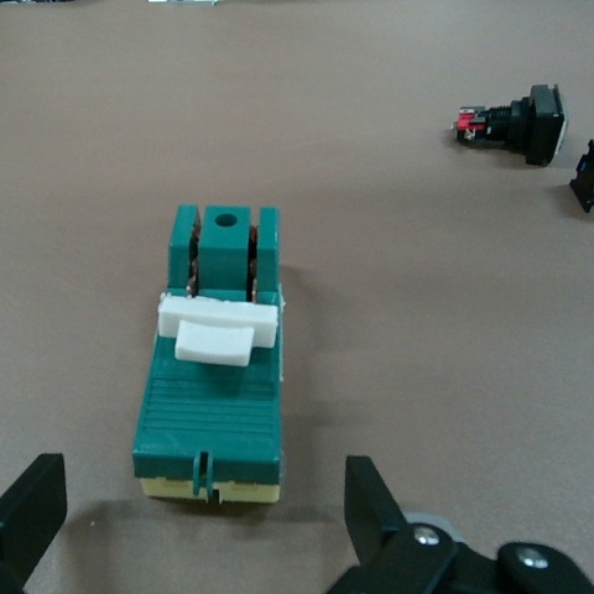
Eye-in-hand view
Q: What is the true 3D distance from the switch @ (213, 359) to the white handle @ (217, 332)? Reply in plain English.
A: My estimate is 0.010 m.
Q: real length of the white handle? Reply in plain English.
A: 0.023 m, roughly.
